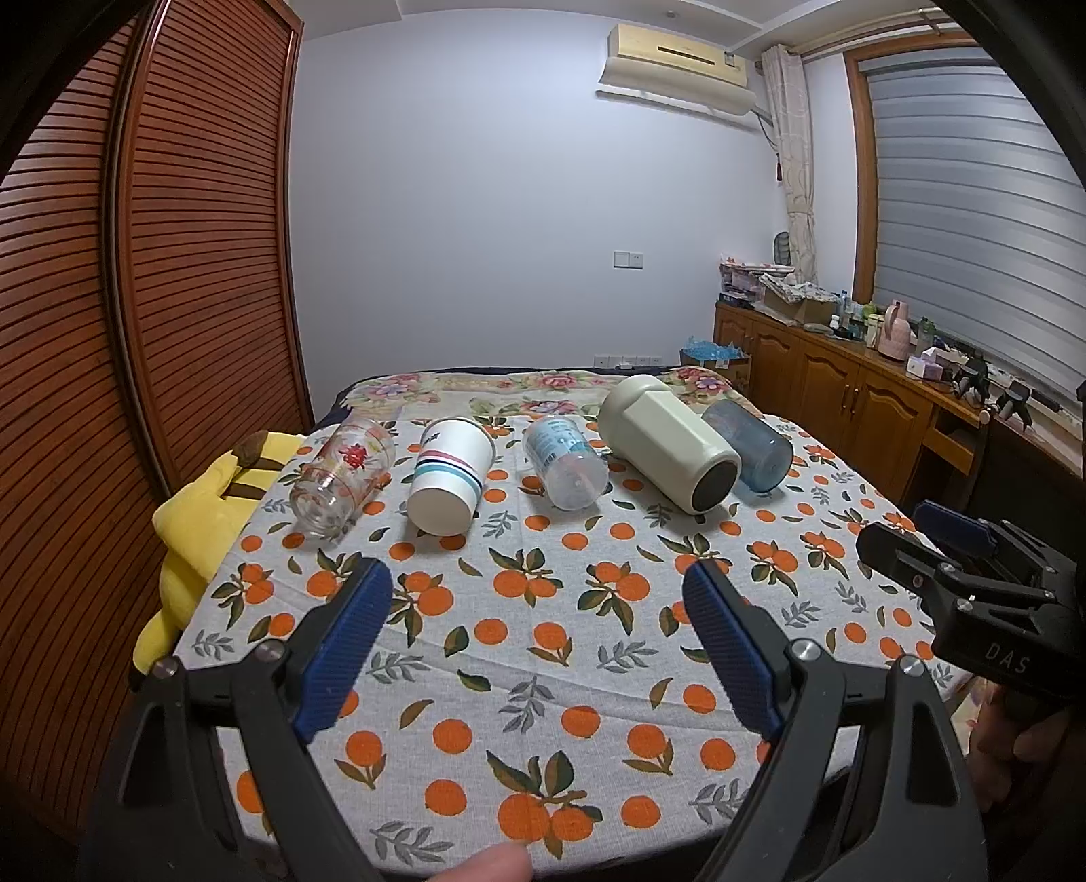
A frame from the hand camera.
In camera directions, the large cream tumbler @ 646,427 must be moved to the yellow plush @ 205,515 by 53.2 cm left, 10.6 cm down and 4.2 cm forward.
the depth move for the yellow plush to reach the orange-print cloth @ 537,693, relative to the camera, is closer
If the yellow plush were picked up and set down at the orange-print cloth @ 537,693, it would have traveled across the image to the right.
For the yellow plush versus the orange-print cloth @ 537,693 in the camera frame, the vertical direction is up.
